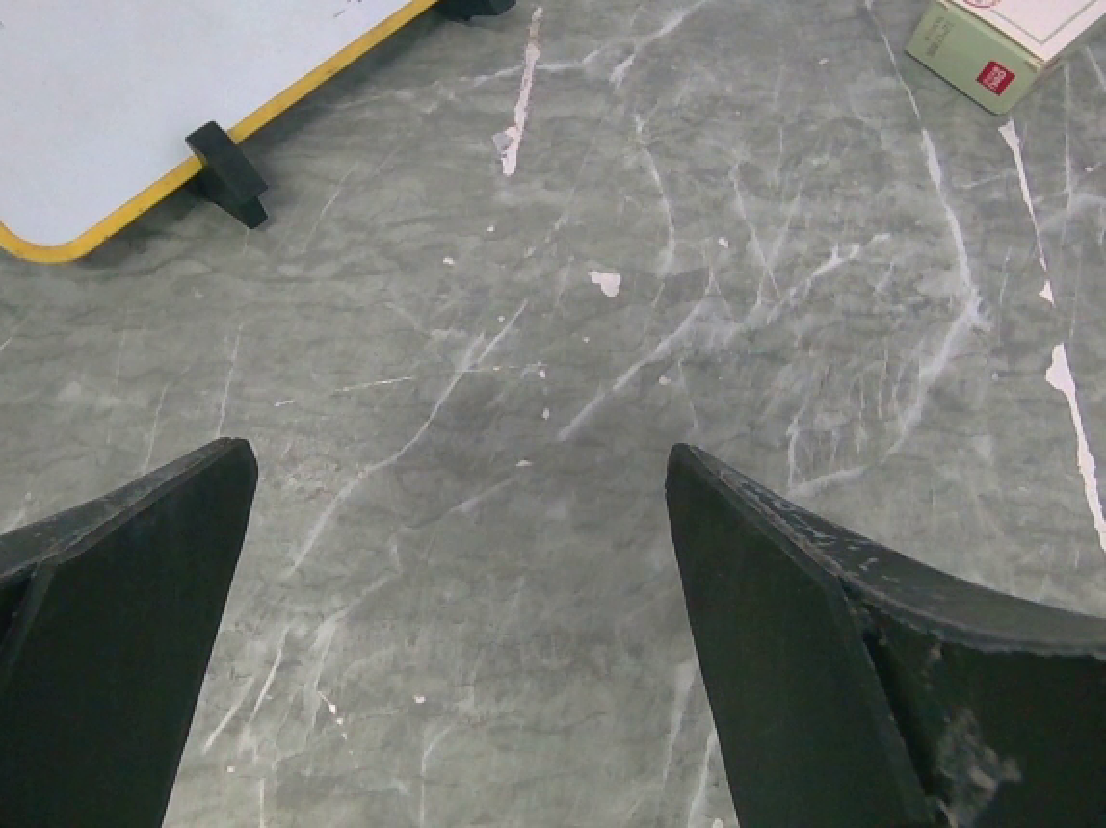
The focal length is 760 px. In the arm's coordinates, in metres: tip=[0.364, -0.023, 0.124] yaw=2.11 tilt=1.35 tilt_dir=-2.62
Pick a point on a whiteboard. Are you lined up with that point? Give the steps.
Whiteboard: pixel (54, 43)
Where the gripper would land if it went straight down: (479, 584)
Error right in the picture ≈ -0.153 m
Error up in the picture ≈ 0.171 m
Picture right, in the arm's axes = (cos(yaw), sin(yaw)) = (cos(2.11), sin(2.11)) = (-0.513, 0.858)
Picture up, in the arm's axes = (-sin(yaw), cos(yaw)) = (-0.858, -0.513)
Move = error right · picture right + error up · picture up = -0.153 · (-0.513, 0.858) + 0.171 · (-0.858, -0.513) = (-0.068, -0.219) m
New position = tip + move = (0.364, -0.023) + (-0.068, -0.219) = (0.296, -0.242) m
Length of the move = √((-0.068)² + (-0.219)²) = 0.229 m
Lined up (within 0.02 m)? 0.229 ≥ 0.02, so no
